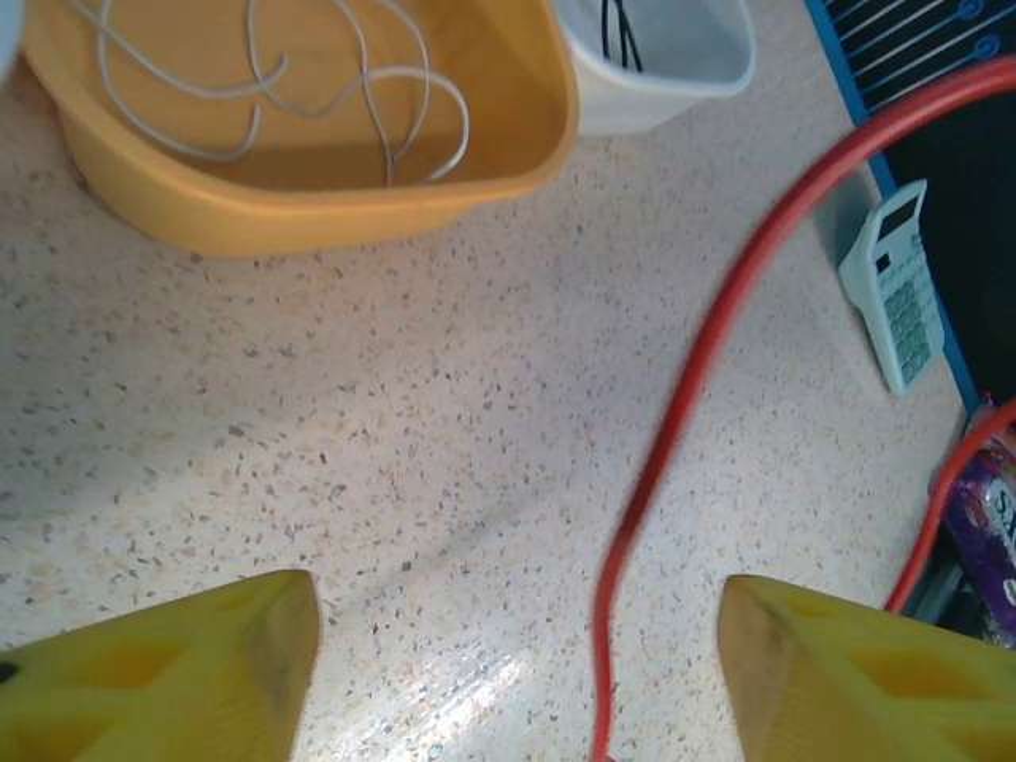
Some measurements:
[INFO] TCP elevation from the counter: 12.7 cm
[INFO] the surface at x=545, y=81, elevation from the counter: 6.1 cm
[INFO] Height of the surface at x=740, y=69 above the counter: 6.1 cm
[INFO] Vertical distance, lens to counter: 20.7 cm
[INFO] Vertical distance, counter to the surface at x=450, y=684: 0.0 cm
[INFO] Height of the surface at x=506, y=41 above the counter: 4.9 cm
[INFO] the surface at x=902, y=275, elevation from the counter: 2.4 cm
